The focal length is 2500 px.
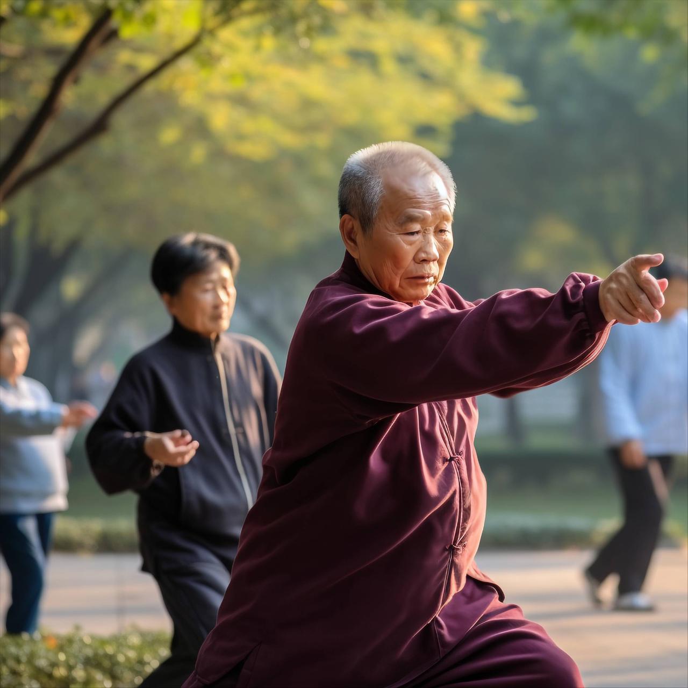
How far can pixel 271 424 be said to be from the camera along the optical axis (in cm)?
955

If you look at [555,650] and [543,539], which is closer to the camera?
[555,650]

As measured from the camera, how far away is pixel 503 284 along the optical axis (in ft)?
229

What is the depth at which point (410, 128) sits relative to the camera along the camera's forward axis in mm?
44906

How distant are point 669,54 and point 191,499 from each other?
120 feet

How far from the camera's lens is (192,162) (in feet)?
122

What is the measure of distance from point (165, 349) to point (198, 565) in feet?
3.42

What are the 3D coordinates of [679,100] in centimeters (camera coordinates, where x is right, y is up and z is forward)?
(706, 513, 5266)

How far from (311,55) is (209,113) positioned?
2.69 m

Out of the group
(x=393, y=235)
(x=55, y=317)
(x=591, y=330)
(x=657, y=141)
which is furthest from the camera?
(x=55, y=317)

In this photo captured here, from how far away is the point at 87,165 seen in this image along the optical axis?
1452 inches

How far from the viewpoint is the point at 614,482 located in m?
43.3

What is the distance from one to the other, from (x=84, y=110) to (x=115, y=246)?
63.7 ft

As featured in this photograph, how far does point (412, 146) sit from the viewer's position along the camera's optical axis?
18.2 feet

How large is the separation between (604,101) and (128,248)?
11.2 meters

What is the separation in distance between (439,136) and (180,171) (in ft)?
51.9

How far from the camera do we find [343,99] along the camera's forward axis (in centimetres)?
3322

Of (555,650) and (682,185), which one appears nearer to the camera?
(555,650)

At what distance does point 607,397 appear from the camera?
15.5m

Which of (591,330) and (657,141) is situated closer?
(591,330)

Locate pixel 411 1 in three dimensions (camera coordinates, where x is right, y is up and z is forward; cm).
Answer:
(50, 255, 1864)

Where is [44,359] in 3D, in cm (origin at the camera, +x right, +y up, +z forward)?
(-839, -43, 7019)

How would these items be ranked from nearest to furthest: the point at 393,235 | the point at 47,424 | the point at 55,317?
the point at 393,235 → the point at 47,424 → the point at 55,317
